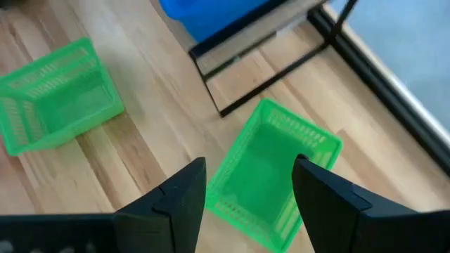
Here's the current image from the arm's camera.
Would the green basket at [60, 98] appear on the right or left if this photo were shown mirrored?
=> Right
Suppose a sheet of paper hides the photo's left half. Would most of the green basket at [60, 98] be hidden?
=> Yes
